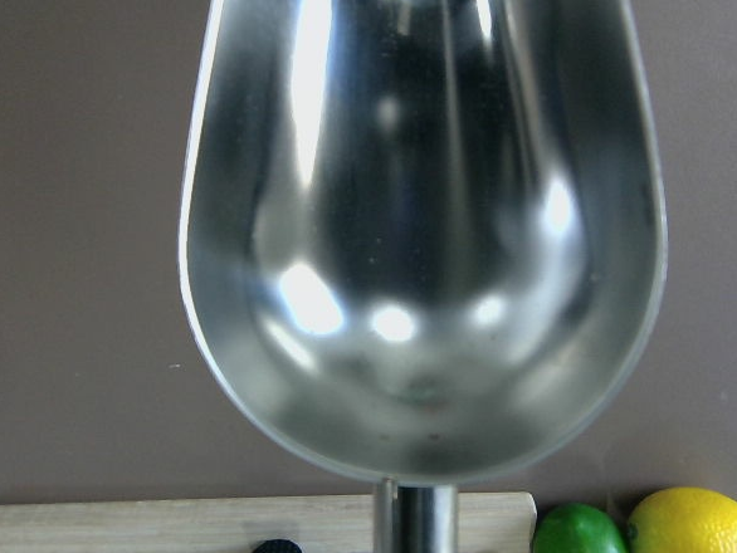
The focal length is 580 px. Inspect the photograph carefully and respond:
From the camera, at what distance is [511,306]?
14.8 centimetres

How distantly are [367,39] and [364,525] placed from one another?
0.280 meters

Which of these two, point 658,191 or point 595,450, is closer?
point 658,191

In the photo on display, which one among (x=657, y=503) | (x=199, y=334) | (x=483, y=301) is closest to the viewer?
(x=199, y=334)

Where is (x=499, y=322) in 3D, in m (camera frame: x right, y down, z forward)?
(0.033, 0.012, 0.147)

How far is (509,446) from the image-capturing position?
12.9 cm

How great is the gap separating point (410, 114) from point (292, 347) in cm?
6.6

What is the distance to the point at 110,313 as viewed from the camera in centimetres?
29.9

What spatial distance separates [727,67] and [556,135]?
0.165 m

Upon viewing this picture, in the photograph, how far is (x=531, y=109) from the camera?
0.486 feet

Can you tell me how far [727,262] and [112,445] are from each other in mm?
346

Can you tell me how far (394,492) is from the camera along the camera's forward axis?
0.115 meters

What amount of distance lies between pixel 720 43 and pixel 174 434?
0.334 m

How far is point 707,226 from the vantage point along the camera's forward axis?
0.287m

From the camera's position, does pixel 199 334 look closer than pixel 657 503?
Yes

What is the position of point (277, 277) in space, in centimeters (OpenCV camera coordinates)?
(-2.2, 0.0, 13.9)

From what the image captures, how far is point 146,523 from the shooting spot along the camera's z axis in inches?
13.27

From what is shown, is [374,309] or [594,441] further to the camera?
[594,441]

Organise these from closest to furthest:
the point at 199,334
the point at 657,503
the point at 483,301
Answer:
the point at 199,334 → the point at 483,301 → the point at 657,503

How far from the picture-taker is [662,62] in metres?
0.256

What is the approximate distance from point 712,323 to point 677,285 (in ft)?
0.104

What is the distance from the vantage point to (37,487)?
34.3 centimetres

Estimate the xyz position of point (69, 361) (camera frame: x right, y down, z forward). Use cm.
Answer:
(-16.0, 4.6, 31.0)
